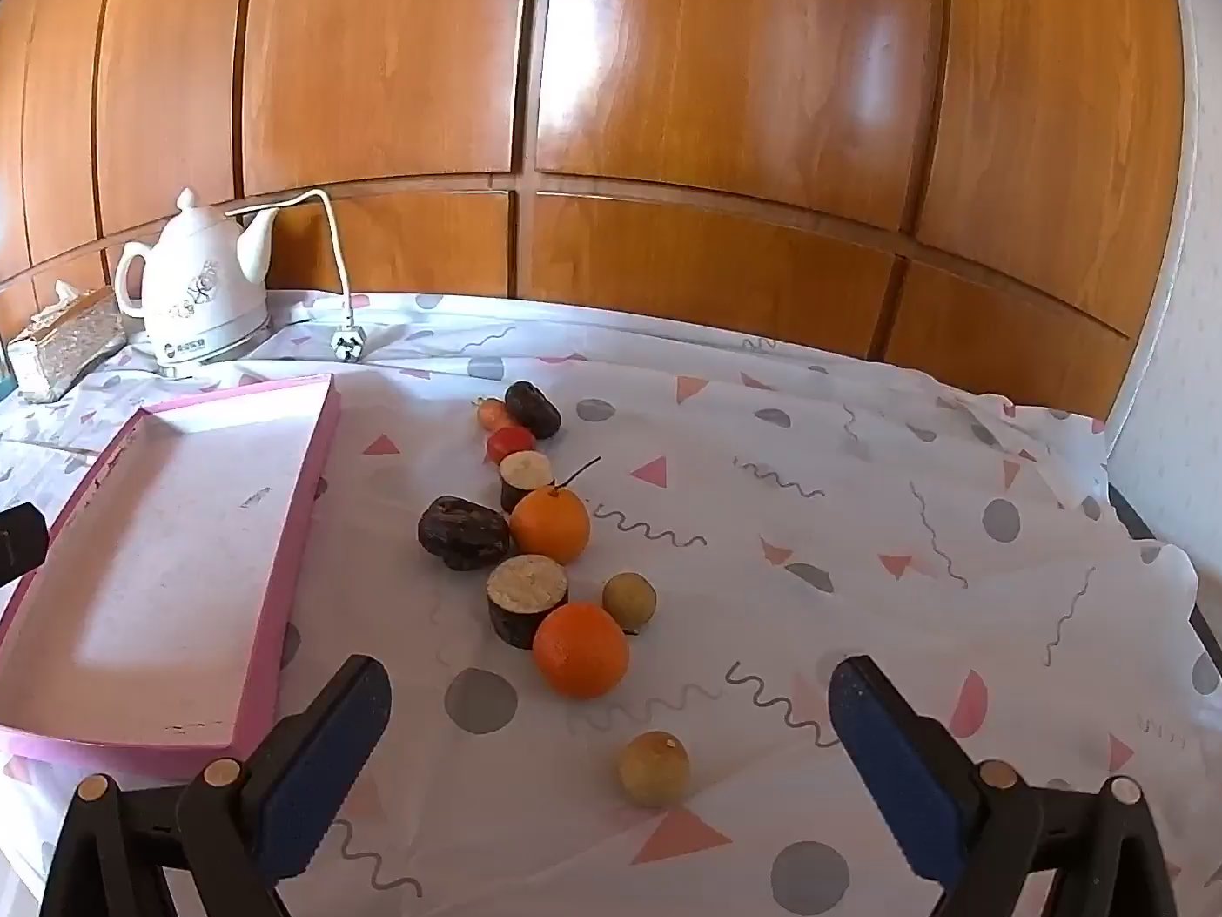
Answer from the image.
In a nearest-first ordering of the white teapot located at (206, 267) and the round fruit located at (578, 644) by distance from the camera, would placing the round fruit located at (578, 644) first be wrong or correct? Correct.
When the wrist drifts right in the image from above the round fruit located at (578, 644), is it going toward or away from the white teapot located at (206, 267)? Away from.
After exchanging the positions of the round fruit located at (578, 644) and the white teapot located at (206, 267), would the camera see the white teapot located at (206, 267) as the nearer of the two? Yes.
